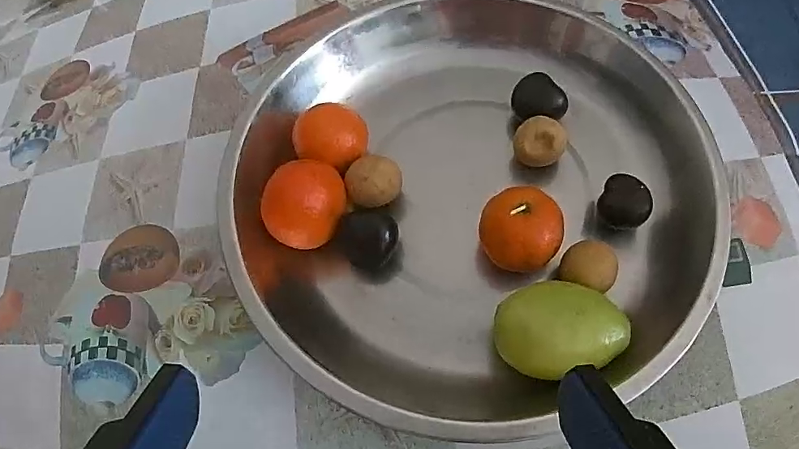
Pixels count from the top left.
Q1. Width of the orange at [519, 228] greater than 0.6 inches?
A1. Yes.

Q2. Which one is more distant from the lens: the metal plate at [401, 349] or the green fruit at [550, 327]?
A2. The metal plate.

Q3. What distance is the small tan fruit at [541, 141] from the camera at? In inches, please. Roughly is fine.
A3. 9 inches.

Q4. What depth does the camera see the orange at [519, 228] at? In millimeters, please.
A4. 196 millimeters.

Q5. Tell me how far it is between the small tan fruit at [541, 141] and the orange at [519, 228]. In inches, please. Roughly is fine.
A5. 2 inches.

